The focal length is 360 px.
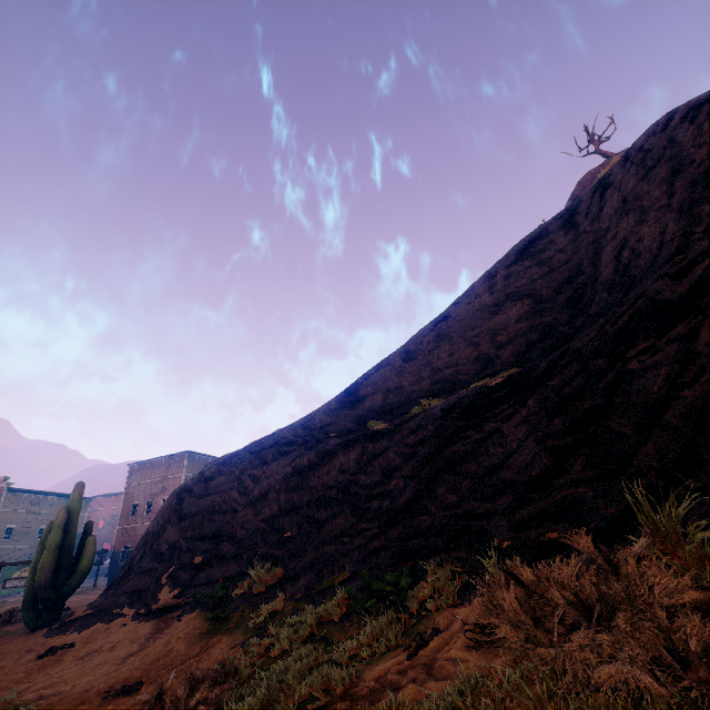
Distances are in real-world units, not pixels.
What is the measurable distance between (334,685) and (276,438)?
43.1 feet

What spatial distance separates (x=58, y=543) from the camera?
10664 millimetres

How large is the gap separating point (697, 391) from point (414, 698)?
403 centimetres

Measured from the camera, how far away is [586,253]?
11031mm

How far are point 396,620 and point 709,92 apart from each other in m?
12.9

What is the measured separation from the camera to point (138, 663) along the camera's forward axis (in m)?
5.84

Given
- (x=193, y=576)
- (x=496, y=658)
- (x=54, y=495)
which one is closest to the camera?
(x=496, y=658)

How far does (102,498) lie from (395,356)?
74.9 m

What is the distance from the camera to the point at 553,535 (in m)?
3.94

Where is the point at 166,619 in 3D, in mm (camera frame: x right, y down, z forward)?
(-3995, 5622, 7543)

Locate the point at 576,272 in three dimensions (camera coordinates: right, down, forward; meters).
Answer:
(6.99, -2.61, 11.22)

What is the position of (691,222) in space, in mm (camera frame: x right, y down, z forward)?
(6646, -2617, 7008)

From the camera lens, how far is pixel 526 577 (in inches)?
91.4

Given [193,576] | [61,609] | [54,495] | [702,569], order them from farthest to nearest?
1. [54,495]
2. [61,609]
3. [193,576]
4. [702,569]

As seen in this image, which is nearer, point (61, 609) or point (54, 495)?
point (61, 609)

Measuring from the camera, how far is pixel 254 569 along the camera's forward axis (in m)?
7.73

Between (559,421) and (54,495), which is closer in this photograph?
(559,421)

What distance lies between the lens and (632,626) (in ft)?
5.51

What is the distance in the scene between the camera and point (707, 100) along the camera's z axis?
26.9 feet

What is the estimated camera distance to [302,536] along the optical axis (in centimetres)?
886

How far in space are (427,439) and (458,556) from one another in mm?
3880

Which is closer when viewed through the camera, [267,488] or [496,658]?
[496,658]

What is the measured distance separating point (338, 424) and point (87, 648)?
8.92 meters
